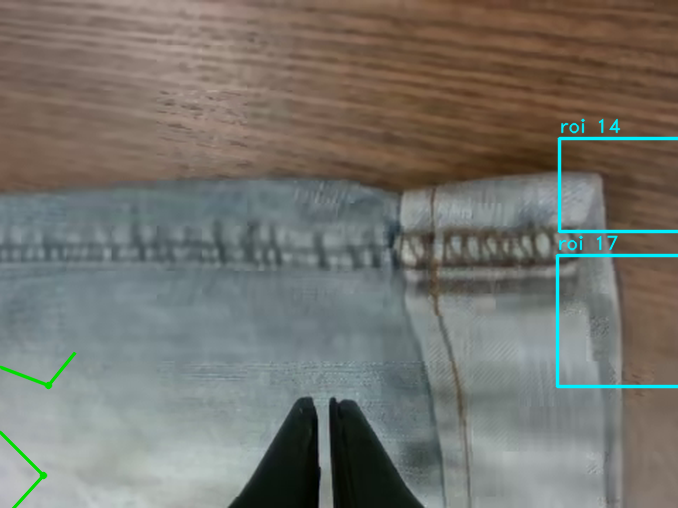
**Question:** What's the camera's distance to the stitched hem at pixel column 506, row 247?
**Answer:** 9.4cm

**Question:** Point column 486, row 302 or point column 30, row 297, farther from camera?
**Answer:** point column 30, row 297

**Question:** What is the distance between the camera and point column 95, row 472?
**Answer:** 16.1cm

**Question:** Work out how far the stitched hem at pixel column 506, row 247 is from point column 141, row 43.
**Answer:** 9.3cm

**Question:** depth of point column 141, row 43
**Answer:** 10.3cm

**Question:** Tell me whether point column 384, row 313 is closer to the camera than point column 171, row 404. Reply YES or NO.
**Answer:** YES

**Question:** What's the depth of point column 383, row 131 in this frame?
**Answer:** 9.4cm

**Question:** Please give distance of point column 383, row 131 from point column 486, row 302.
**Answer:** 4.3cm

